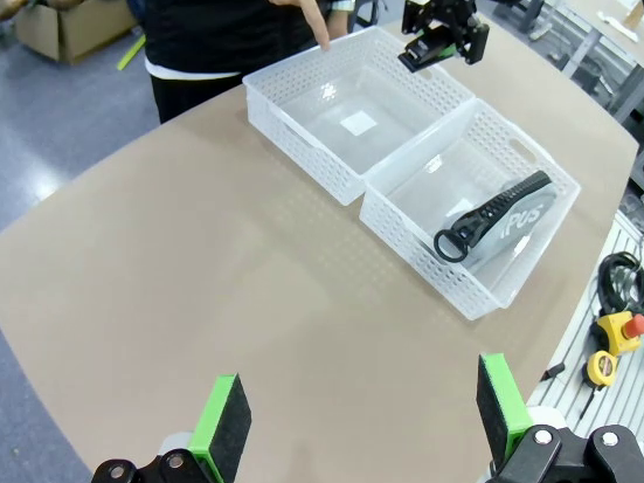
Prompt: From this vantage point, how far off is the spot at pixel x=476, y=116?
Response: 624 mm.

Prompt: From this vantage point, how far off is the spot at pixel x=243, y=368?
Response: 415 mm.

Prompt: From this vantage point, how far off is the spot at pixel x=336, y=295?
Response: 478 mm.

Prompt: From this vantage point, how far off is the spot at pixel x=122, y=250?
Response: 452 mm.

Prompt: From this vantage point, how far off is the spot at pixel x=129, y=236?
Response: 462 mm.

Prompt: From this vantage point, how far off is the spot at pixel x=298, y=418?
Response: 400 mm.

